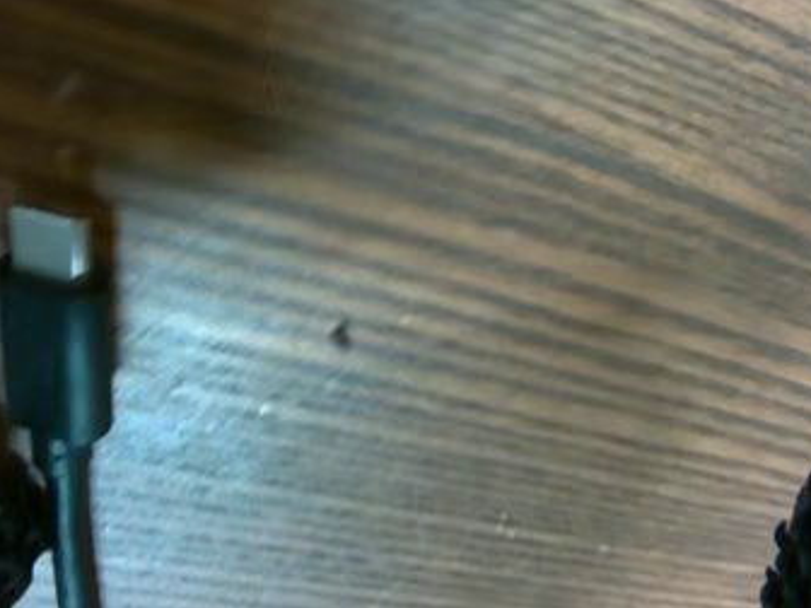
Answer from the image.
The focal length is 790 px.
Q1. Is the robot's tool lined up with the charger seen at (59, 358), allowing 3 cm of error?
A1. nope

